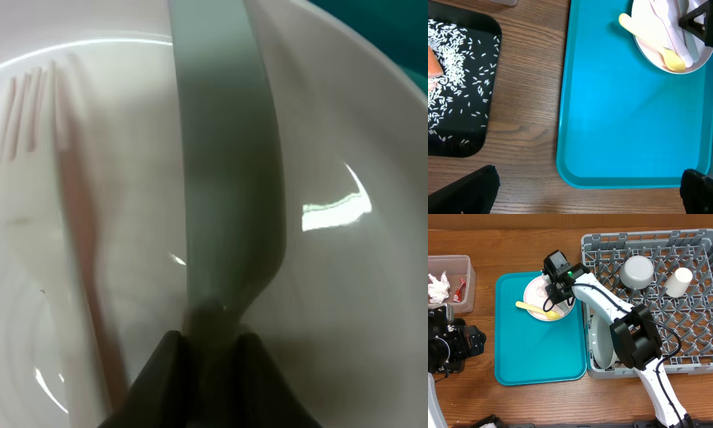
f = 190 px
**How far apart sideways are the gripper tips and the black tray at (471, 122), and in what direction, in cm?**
17.2 centimetres to the left, roughly.

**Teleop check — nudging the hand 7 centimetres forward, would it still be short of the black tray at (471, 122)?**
Yes

